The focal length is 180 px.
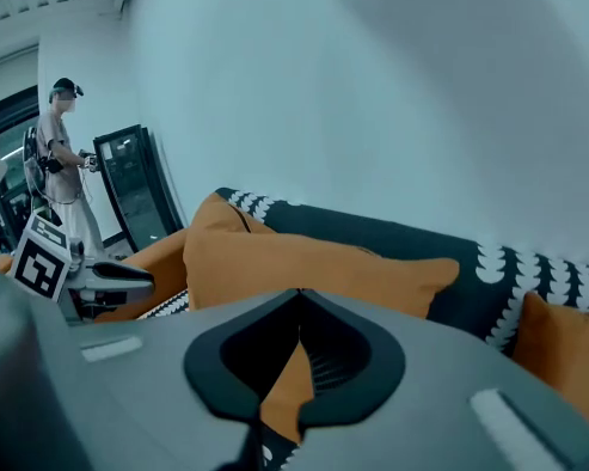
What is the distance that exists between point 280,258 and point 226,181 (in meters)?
0.50

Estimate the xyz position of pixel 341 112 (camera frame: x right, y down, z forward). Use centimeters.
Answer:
(8.0, -21.0, 26.2)

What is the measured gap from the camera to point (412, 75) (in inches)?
6.52

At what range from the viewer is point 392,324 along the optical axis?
67 mm

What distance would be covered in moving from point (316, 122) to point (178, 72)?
762 mm

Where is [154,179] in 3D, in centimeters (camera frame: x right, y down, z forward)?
(-101.5, -36.7, 108.9)

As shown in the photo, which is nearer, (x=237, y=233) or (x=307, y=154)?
(x=237, y=233)

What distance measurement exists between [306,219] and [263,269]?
6.83 inches

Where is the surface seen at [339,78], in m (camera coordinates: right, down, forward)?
(0.075, -0.262, 0.230)

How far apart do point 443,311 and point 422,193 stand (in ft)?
0.62

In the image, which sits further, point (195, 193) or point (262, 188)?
point (195, 193)

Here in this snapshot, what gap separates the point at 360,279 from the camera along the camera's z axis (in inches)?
6.60

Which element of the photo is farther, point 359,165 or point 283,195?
point 283,195

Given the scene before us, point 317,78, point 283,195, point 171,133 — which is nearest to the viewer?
point 317,78

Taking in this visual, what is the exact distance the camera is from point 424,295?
5.45 inches

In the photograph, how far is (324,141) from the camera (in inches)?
12.24

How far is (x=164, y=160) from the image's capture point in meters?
1.09

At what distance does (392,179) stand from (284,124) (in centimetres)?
25.1

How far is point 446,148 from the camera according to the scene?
0.628 feet

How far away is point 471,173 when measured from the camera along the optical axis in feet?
0.60

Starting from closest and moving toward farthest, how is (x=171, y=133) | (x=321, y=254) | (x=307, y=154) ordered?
1. (x=321, y=254)
2. (x=307, y=154)
3. (x=171, y=133)

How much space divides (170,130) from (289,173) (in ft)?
2.95

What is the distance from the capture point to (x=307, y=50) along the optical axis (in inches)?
9.05
